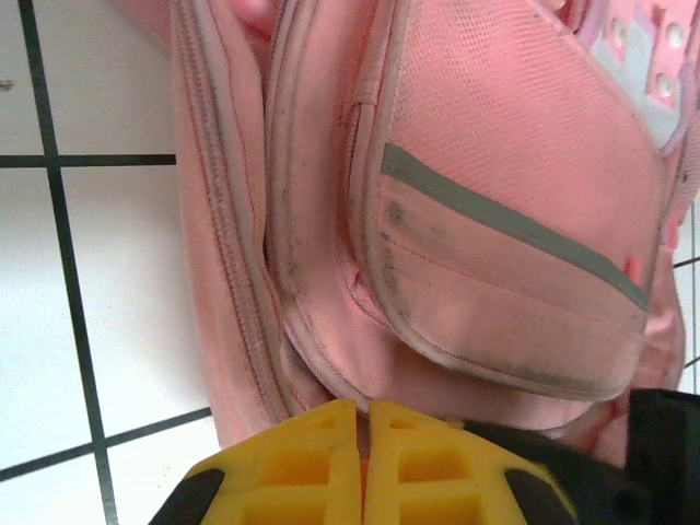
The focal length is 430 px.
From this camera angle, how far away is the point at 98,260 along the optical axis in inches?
5.94

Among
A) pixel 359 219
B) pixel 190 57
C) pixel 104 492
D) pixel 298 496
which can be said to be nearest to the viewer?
pixel 298 496

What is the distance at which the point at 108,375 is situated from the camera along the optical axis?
0.505 feet

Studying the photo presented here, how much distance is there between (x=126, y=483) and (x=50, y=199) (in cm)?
10.5

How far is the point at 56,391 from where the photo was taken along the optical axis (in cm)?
14.6

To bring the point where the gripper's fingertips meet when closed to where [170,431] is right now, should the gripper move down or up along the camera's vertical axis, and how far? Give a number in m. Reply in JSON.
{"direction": "down", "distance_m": 0.030}

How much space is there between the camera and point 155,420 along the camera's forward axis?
163 millimetres

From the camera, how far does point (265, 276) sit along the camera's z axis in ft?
0.403

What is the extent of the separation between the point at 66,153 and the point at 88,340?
6.4cm

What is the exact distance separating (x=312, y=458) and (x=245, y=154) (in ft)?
0.265

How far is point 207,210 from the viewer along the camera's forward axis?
11.6 cm

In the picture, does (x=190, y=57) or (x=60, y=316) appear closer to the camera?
(x=190, y=57)

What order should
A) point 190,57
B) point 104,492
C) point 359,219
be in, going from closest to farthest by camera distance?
point 190,57 → point 359,219 → point 104,492

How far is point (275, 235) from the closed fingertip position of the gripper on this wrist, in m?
0.058

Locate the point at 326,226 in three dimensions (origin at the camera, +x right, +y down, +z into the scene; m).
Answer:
(-0.007, -0.012, 0.133)

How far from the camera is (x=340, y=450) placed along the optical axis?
0.228 ft

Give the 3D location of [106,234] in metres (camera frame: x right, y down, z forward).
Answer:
(-0.085, -0.011, 0.152)

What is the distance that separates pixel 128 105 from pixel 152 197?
0.109ft

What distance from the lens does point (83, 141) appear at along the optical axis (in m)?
0.147

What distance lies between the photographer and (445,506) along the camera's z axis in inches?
2.32

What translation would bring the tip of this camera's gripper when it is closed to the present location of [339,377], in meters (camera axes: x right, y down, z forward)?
(-0.004, 0.001, 0.042)

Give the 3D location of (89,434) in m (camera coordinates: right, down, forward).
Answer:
(-0.092, 0.060, 0.152)

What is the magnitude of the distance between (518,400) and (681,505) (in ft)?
0.268

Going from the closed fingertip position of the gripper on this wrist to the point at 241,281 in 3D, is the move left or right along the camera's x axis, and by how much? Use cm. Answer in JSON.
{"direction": "left", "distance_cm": 3.1}

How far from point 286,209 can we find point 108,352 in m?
0.088

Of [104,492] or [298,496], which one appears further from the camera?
[104,492]

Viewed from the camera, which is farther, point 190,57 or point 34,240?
point 34,240
